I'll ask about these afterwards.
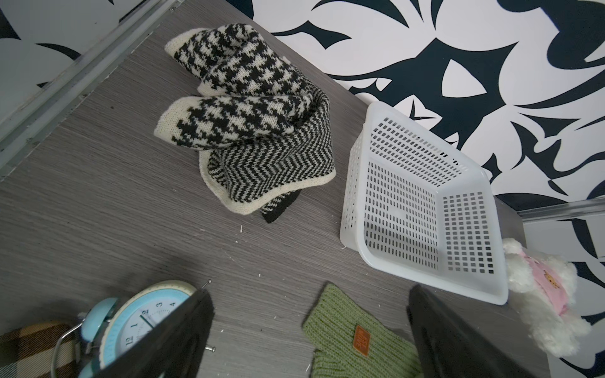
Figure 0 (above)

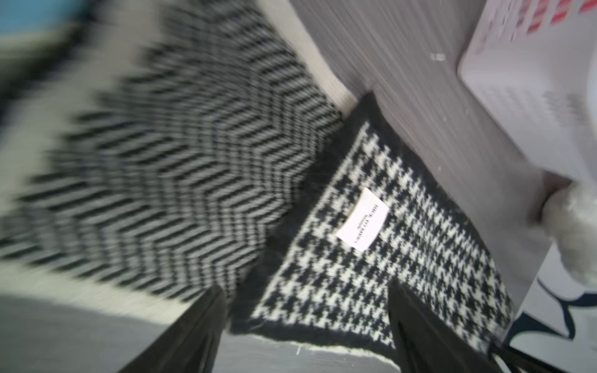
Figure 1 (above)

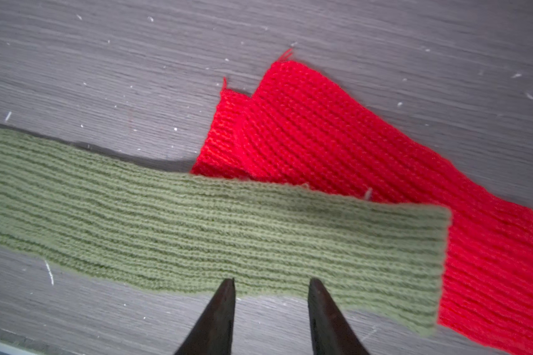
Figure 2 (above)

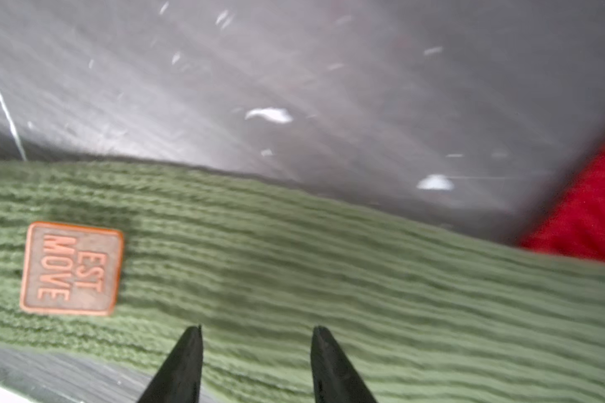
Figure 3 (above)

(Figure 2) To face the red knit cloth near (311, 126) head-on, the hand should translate 2 centimeters right and 4 centimeters up.
